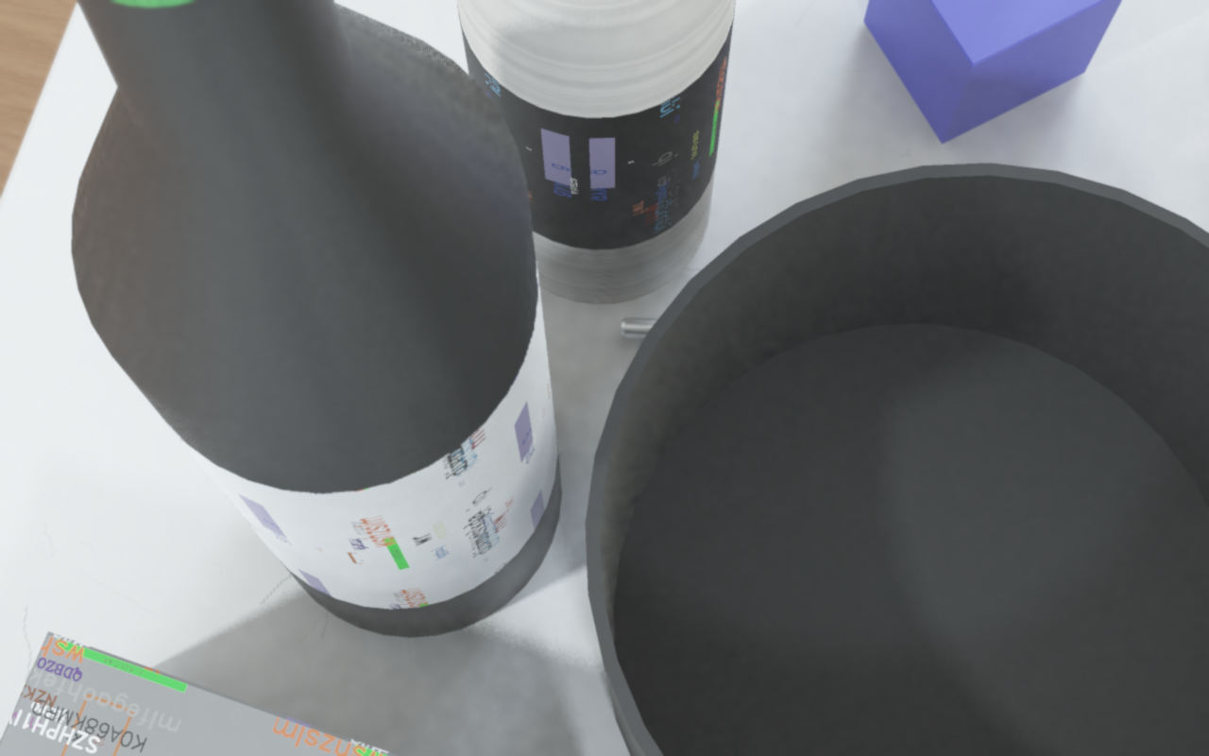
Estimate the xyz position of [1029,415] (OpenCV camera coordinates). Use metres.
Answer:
(0.111, 0.010, 0.487)

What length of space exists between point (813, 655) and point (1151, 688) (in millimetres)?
84

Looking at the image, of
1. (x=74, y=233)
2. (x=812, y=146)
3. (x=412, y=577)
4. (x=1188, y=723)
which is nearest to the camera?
(x=74, y=233)

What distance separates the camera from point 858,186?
0.408 meters

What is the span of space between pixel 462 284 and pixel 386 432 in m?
0.030

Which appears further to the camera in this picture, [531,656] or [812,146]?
[812,146]

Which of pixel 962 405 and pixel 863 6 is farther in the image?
pixel 863 6

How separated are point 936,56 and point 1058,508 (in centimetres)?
12.2

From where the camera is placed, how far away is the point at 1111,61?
0.522 metres

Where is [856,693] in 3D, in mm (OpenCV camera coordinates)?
(63, 79, 465)

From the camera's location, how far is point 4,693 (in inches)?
18.53

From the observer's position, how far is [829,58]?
523 millimetres

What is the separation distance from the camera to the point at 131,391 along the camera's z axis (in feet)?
1.623

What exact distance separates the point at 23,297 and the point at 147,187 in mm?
257

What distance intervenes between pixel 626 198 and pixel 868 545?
11.3 centimetres

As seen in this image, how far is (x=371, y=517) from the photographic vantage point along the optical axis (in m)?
0.350

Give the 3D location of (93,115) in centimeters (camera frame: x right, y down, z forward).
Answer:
(-14.2, -7.3, 51.9)

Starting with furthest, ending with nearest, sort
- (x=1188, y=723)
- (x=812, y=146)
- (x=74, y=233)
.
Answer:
1. (x=812, y=146)
2. (x=1188, y=723)
3. (x=74, y=233)

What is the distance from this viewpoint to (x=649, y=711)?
1.523ft

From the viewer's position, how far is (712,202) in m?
0.510

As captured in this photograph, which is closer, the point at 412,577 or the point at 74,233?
the point at 74,233

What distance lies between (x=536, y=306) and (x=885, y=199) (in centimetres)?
10.9

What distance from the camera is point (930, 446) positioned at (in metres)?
0.484
